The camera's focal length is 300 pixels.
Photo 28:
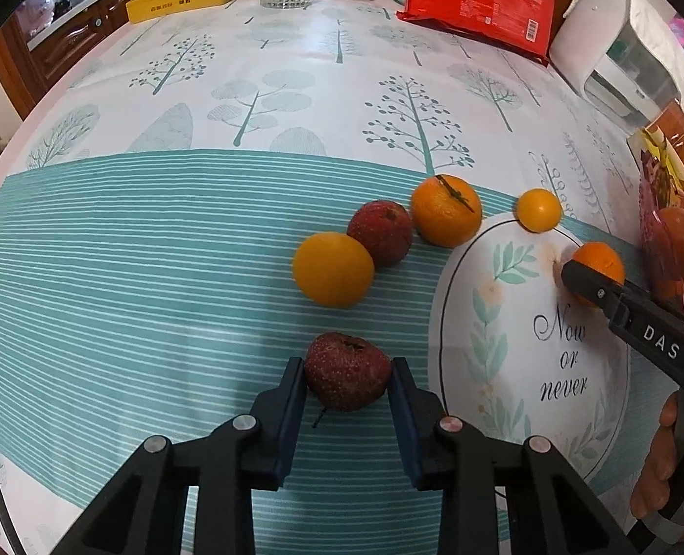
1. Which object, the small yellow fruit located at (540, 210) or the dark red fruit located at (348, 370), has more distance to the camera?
My answer is the small yellow fruit.
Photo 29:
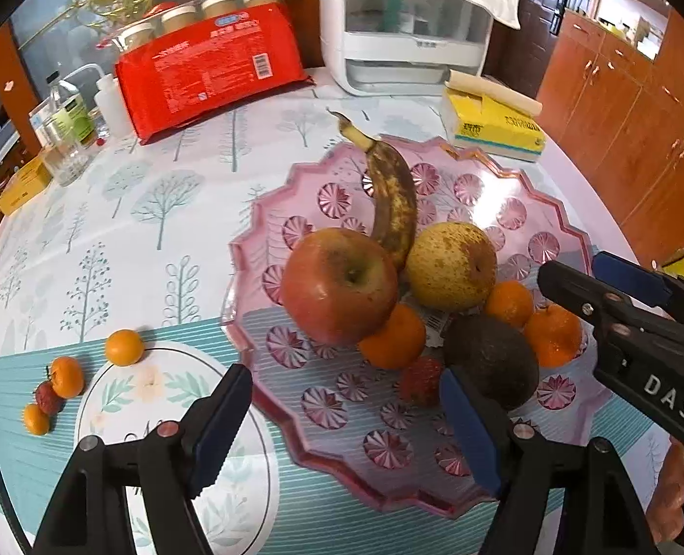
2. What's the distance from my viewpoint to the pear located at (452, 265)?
It's about 7.2 inches away.
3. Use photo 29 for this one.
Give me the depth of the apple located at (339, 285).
5.8 inches.
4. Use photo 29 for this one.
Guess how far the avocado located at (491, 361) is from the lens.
Around 6.0 inches.
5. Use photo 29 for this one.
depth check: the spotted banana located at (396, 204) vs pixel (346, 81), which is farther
Pixel (346, 81) is more distant.
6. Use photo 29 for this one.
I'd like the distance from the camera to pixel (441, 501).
About 4.2 inches.
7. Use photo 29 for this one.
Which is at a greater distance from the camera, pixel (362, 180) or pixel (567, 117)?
Farther: pixel (567, 117)
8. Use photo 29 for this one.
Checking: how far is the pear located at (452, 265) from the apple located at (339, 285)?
Straight line: 3.2 inches.
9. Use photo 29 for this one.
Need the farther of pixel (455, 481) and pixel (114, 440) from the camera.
Pixel (114, 440), I'd say.
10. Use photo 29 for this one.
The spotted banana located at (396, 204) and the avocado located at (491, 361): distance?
Close to 5.1 inches.
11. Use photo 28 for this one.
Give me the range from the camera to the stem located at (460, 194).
The stem located at (460, 194) sits about 5.4 inches away.
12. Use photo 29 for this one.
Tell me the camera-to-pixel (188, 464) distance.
Looks like 2.4 inches.
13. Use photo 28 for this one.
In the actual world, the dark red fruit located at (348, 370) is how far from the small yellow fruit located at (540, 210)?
It comes to 6.2 inches.
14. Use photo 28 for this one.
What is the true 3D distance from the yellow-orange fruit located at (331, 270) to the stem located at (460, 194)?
They're about 2.9 inches apart.
